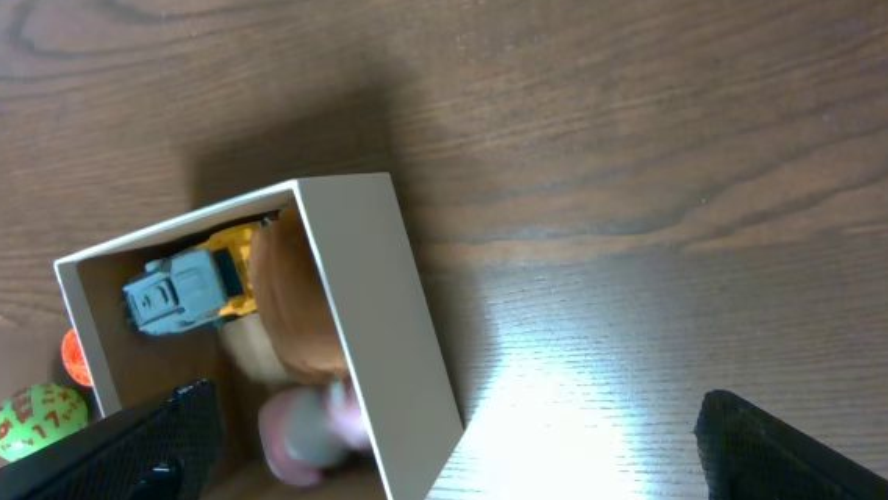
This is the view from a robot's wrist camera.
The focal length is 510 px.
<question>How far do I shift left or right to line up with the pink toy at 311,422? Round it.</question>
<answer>Best guess: 0.09 m to the left.</answer>
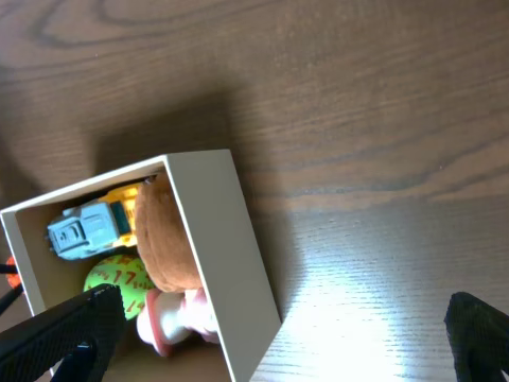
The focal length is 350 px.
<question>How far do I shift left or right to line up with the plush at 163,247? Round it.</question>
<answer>Best guess: 0.10 m to the left.</answer>
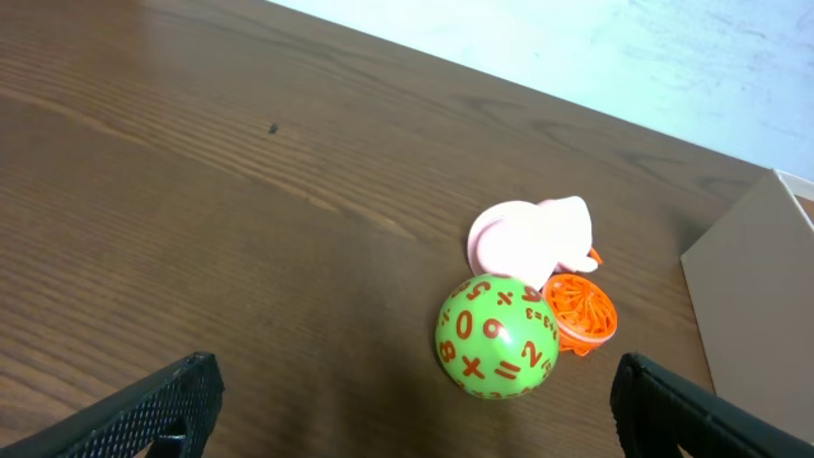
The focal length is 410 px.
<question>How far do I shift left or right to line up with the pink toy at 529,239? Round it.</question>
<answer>Best guess: 0.08 m to the right.</answer>
